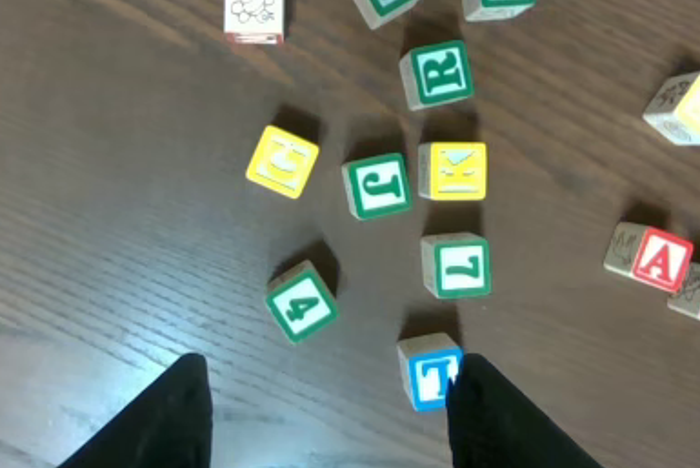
How far from the tips of my gripper is the yellow block seen at (279,166)?
=> Approx. 21.7 cm.
whats the distance gripper tips -> the red-edged block seen at (668,252)
=> Approx. 29.5 cm.
